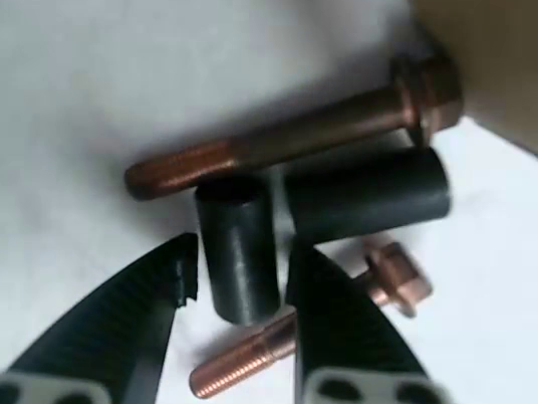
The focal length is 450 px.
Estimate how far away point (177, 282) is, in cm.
11.5
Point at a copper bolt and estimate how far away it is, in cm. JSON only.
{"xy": [297, 137], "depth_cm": 10.2}
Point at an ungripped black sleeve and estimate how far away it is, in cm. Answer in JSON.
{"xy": [237, 217], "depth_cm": 10.3}
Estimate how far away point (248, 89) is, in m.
0.106
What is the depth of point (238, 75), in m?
0.105
